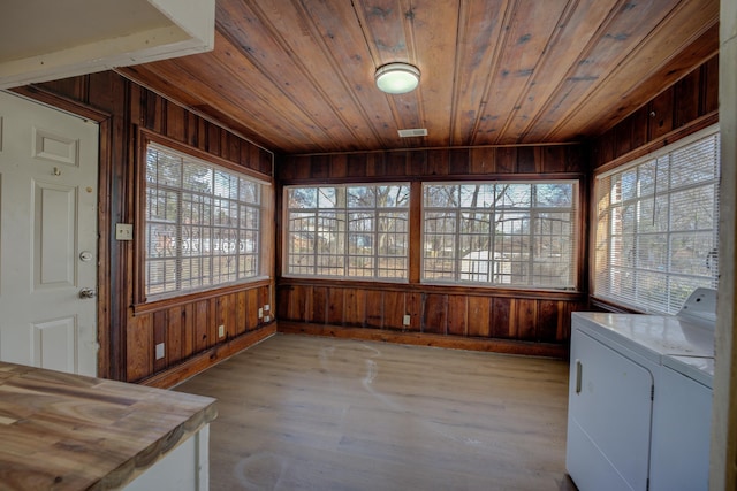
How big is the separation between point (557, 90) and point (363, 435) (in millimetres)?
2915

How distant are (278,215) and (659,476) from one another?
13.8ft

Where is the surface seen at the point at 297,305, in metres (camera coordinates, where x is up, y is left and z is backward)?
(-0.83, 0.98, -4.38)

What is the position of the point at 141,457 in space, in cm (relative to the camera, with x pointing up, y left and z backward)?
(-40, 43, -60)

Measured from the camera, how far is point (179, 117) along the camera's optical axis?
2.76 meters

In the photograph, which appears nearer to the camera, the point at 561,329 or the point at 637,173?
the point at 637,173

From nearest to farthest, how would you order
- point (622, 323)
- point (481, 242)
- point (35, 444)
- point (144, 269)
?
point (35, 444) → point (622, 323) → point (144, 269) → point (481, 242)

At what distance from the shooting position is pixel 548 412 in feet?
8.13

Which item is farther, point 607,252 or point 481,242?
point 481,242

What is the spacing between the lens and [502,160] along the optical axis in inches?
148

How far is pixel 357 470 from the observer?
71.9 inches

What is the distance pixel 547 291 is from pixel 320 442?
2.97 meters

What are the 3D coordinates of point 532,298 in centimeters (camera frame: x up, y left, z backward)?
(-62, -192, -371)

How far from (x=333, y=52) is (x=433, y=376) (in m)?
2.86

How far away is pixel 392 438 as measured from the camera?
2.12 meters

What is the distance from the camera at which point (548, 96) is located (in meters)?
2.54

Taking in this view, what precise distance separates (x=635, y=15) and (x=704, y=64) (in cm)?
87

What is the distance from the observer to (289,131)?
3479 millimetres

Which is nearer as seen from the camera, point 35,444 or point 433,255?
point 35,444

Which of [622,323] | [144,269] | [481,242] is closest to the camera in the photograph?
[622,323]

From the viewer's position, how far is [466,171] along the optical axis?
386 centimetres

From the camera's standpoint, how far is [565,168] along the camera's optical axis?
362cm

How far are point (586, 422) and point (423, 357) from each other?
6.70 ft
